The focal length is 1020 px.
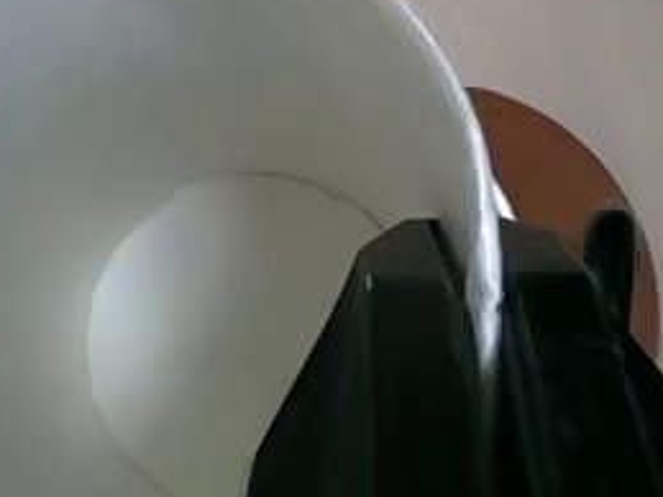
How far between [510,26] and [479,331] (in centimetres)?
16.7

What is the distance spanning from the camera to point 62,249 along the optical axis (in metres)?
0.134

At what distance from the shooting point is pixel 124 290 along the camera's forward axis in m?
0.144

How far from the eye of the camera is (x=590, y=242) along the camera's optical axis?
0.713 ft

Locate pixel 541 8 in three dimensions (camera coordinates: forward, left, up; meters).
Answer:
(0.225, -0.048, 0.054)

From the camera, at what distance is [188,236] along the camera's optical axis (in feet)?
0.472

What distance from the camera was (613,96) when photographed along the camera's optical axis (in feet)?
0.725

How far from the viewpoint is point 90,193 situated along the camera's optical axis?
132mm

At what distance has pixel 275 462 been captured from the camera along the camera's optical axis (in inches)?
2.61

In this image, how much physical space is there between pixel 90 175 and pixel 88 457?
3.7 cm

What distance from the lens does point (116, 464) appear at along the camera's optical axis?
138mm

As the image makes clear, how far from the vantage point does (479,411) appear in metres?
0.067

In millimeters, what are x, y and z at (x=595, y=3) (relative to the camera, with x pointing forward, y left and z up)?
(223, -59, 55)

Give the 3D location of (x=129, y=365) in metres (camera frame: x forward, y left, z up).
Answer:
(0.144, 0.029, -0.016)
